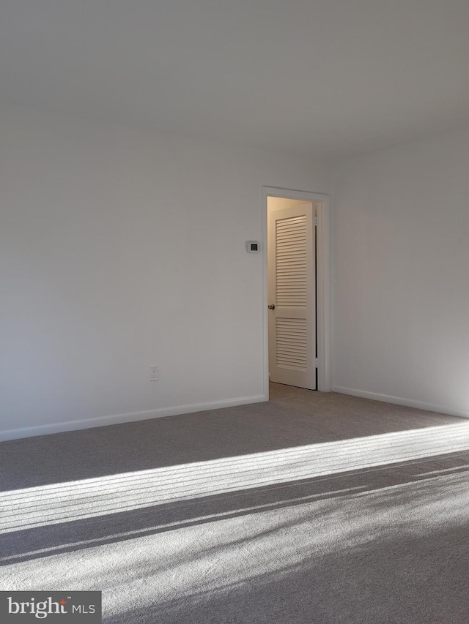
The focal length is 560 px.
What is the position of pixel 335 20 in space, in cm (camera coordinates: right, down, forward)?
(53, -155, 296)

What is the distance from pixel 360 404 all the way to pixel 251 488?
2551mm

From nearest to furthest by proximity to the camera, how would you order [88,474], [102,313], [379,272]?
1. [88,474]
2. [102,313]
3. [379,272]

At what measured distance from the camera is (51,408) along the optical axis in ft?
14.5

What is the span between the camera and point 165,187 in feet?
16.3

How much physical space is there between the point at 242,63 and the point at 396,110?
1522mm

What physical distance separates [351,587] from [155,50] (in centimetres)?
299

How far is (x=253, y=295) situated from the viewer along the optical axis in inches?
218

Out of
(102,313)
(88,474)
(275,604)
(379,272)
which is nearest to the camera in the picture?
(275,604)

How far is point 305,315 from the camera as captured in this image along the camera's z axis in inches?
247

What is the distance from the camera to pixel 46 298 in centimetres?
439

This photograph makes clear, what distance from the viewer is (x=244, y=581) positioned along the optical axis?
2.16 m

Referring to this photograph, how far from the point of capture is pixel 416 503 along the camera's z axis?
114 inches

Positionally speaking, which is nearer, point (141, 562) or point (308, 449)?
point (141, 562)

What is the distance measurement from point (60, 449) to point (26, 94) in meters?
2.56

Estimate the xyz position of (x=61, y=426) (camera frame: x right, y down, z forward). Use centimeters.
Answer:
(-138, 92, 445)

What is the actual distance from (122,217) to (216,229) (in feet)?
3.12

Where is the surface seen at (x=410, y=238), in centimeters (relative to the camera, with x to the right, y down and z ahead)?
(167, -70, 527)

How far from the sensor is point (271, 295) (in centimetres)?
676

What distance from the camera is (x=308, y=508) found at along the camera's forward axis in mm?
2855

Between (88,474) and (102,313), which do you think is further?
(102,313)

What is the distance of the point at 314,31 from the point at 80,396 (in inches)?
125

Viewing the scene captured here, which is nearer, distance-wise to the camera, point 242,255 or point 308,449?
point 308,449
